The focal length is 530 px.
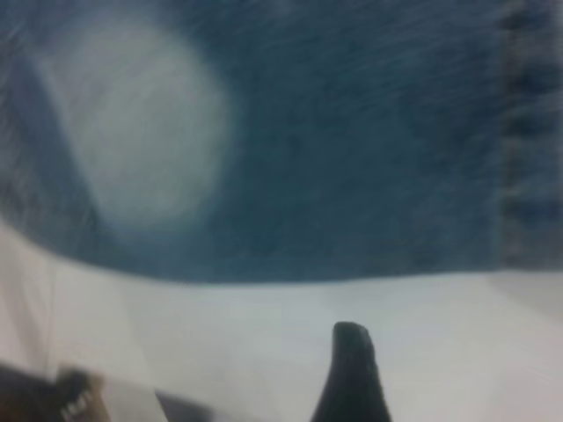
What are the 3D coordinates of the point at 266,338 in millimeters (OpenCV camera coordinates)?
(-6, 72, 313)

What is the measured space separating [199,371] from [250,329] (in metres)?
0.07

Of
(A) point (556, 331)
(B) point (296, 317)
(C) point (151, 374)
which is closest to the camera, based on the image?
(A) point (556, 331)

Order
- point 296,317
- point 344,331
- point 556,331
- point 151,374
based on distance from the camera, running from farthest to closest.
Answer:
point 151,374 > point 296,317 > point 556,331 > point 344,331

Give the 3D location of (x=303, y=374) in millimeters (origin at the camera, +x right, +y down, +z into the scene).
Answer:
(15, 90, 301)

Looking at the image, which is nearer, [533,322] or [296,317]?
[533,322]

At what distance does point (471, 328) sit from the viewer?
0.22m

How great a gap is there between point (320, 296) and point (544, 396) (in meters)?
0.11

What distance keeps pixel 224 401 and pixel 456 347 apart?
18.0 cm

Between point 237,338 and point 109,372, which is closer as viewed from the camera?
point 237,338

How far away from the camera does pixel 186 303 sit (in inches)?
13.81

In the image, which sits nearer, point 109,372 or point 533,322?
point 533,322

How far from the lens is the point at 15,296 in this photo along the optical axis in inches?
21.59

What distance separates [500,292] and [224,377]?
197 millimetres

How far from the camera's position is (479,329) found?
0.712 ft

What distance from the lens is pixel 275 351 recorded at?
312 mm

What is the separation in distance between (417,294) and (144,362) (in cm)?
24.7

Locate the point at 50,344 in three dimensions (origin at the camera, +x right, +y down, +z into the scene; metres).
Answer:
(-0.221, 0.126, 0.528)

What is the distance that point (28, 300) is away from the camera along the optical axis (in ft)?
1.73

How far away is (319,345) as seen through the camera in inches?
11.30

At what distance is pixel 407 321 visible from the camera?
24.5cm

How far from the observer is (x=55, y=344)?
1.705ft

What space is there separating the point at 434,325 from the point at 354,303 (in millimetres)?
42
